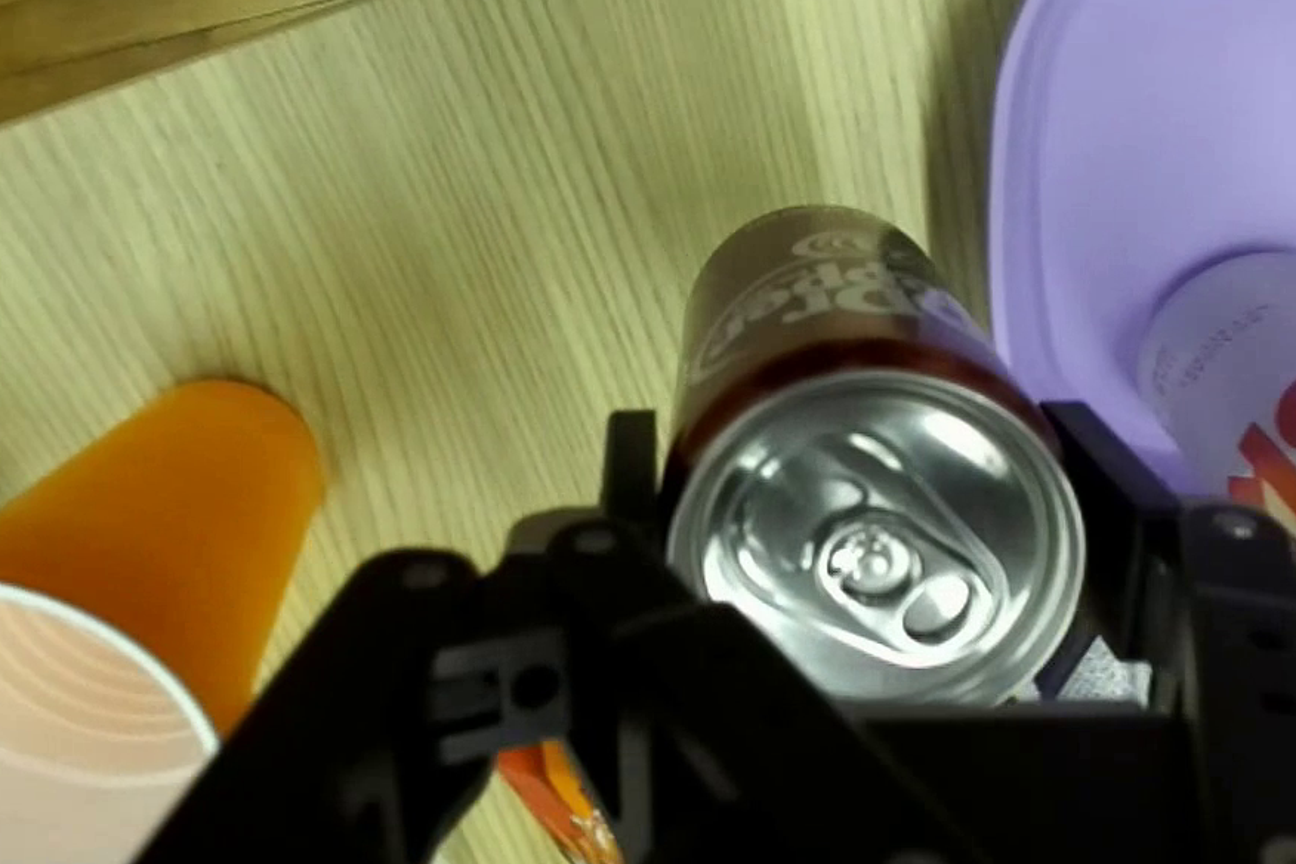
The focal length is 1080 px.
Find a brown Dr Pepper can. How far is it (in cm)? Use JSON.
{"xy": [873, 527], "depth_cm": 13.9}
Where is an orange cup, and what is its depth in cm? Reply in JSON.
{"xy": [6, 693], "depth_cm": 26.4}
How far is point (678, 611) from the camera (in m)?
0.102
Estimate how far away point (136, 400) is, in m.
0.317
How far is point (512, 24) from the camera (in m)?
0.269
